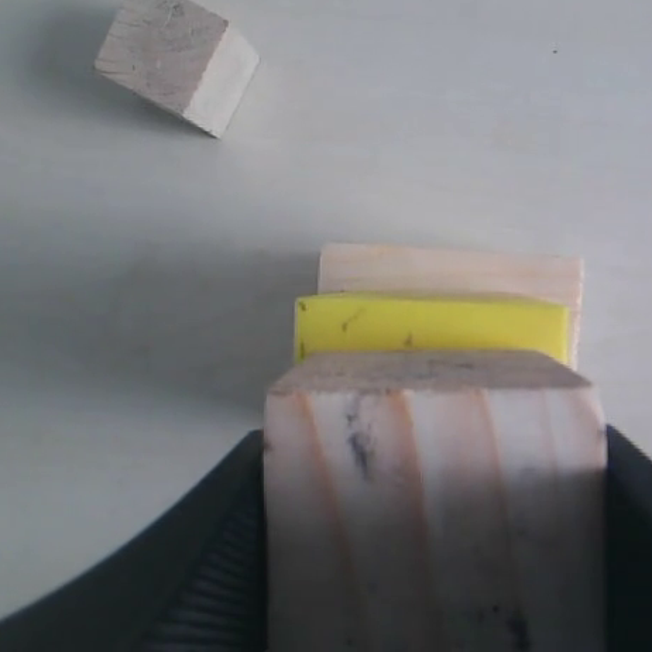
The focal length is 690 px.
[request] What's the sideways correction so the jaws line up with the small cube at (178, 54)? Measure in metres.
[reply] 0.09m left
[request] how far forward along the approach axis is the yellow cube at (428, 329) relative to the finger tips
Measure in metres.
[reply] 0.04m
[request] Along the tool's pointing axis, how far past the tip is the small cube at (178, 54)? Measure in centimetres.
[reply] 16cm
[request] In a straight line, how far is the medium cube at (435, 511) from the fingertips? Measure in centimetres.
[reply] 2cm
